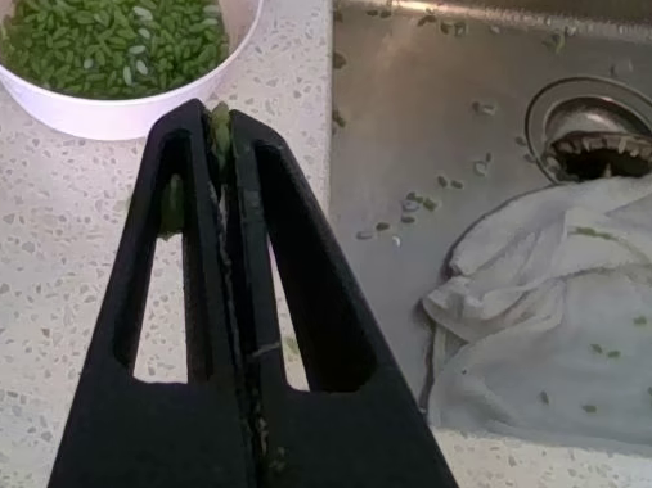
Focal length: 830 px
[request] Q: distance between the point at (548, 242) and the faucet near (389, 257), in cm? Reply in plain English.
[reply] I can't spot any faucet.
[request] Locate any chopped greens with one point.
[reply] (112, 26)
